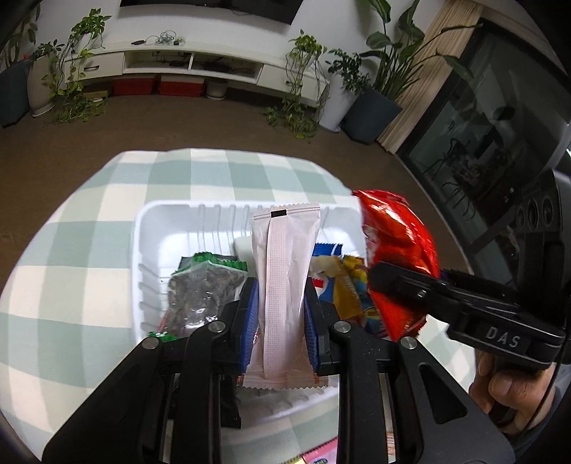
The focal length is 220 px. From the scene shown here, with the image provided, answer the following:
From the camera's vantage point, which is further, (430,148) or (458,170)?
(430,148)

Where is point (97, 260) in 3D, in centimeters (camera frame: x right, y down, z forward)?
(-17.0, 2.9, 15.4)

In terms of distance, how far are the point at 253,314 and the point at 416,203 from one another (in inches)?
79.16

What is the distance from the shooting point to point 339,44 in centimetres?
130.0

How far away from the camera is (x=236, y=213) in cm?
22.3

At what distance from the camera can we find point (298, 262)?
0.122 m

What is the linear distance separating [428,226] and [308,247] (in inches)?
74.08

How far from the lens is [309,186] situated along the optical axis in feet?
1.107

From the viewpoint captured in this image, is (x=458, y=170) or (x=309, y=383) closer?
(x=309, y=383)

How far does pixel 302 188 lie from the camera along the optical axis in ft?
1.073

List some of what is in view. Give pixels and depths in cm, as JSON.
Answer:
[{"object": "ribbed white plastic basket", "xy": [153, 228], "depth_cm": 18.6}, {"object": "long matte pink sachet", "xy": [281, 285], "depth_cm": 11.5}]

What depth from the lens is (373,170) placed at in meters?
1.639

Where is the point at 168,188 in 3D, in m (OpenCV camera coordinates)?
(-0.131, -0.049, 0.237)

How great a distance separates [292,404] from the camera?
0.410 feet

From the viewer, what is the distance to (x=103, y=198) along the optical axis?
192mm

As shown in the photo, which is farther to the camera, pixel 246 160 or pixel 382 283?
pixel 246 160

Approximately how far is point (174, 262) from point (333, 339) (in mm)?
164

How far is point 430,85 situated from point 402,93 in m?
0.356
